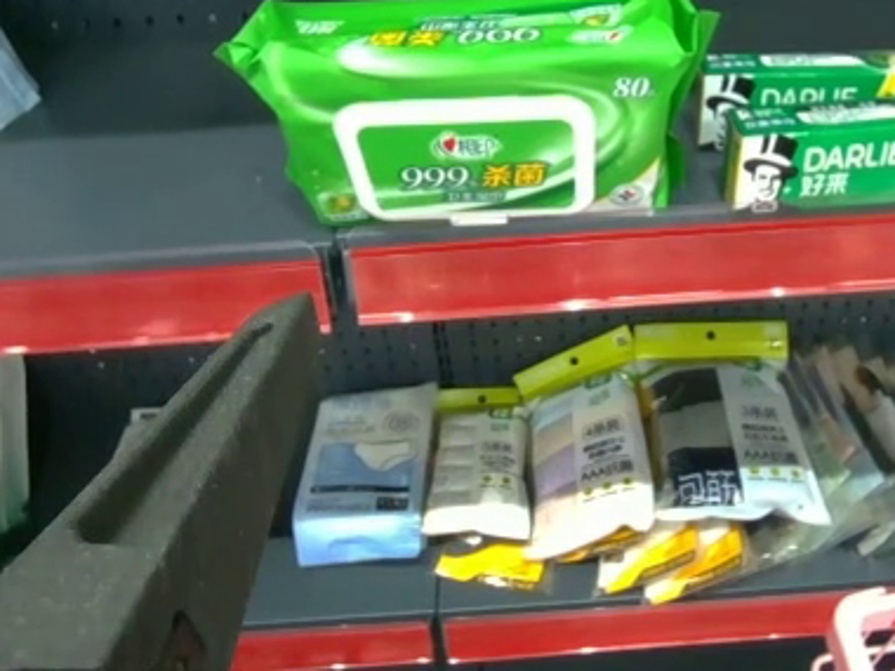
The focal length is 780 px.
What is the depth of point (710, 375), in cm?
76.5
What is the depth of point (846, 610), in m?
0.459
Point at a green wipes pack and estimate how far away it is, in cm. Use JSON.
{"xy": [476, 109], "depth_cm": 33.5}
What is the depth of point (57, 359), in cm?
81.8
